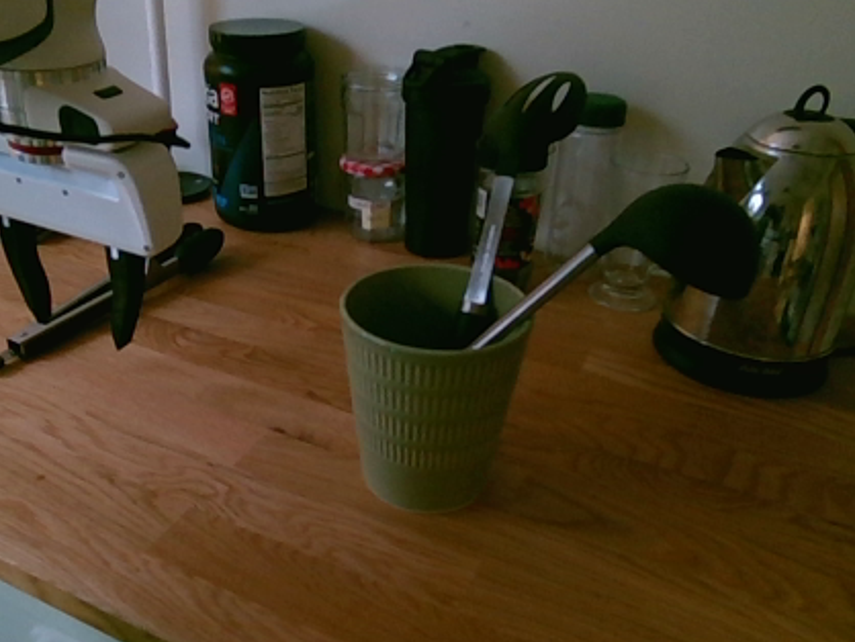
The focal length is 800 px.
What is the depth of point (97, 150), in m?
0.536
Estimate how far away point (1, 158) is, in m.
0.597
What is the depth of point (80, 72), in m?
0.534
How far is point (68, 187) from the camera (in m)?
0.575
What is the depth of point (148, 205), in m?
0.548
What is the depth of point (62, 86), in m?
0.529
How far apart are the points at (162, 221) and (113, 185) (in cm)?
4.1
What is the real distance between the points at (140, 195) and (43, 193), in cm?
9.5
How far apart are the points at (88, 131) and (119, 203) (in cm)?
5.5
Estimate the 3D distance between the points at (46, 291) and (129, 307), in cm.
9.4
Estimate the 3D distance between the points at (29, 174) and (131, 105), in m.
0.106
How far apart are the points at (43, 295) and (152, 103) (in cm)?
21.1
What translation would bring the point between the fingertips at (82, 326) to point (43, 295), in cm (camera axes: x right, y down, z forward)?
-3.5, -2.6, 0.7
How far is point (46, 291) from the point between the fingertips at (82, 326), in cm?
4.5
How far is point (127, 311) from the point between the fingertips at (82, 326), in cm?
5.9
